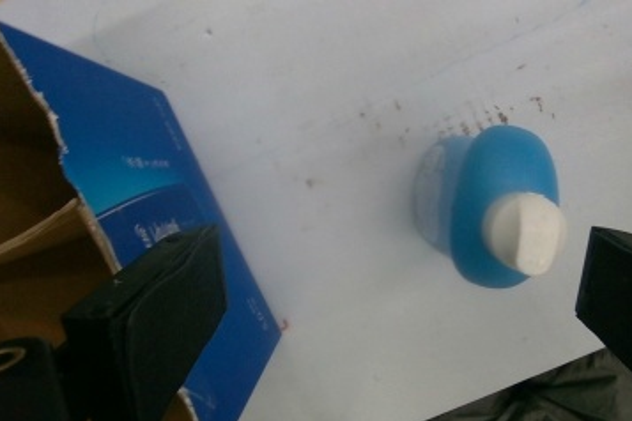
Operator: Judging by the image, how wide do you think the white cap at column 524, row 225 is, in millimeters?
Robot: I'd estimate 32 mm.
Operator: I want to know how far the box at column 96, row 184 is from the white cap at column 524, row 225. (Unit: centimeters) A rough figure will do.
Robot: approx 21 cm
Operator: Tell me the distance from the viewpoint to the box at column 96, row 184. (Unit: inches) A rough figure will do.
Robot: Approximately 8 in.
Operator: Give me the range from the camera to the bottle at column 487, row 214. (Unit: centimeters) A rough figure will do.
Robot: It's roughly 17 cm from the lens.
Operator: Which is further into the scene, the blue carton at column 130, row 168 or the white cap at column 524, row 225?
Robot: I think the blue carton.
